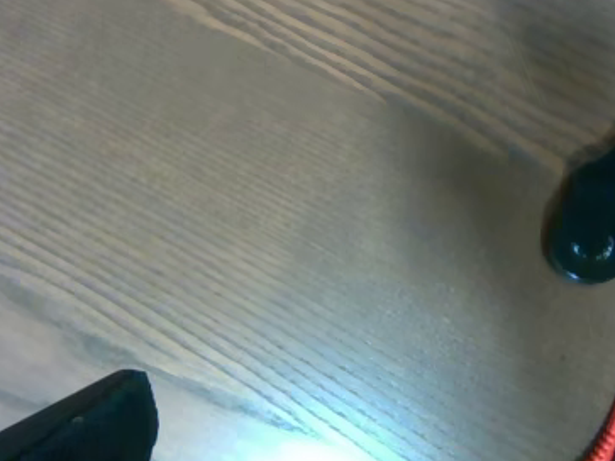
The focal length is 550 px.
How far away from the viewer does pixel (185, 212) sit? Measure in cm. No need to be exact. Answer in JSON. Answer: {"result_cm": 33}
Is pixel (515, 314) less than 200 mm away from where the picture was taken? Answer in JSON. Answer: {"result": false}
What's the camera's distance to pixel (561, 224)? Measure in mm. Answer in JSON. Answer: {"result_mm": 274}
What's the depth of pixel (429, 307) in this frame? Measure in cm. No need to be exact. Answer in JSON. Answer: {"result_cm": 30}
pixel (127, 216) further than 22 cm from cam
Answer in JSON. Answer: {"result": true}
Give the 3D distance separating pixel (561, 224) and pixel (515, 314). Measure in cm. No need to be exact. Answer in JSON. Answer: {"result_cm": 5}
